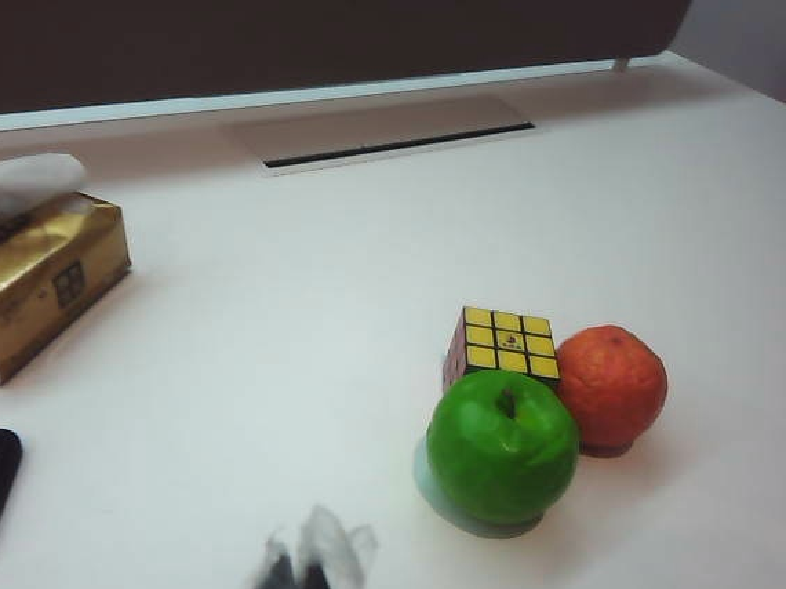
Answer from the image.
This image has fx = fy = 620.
Should the gripper head left in the camera's view if it wants to get sideways closer to the tissue pack?
A) no
B) yes
B
Which side edge of the image, left or right, would the tissue pack reach first if pushed sideways along the shortest route out?
A) right
B) left
B
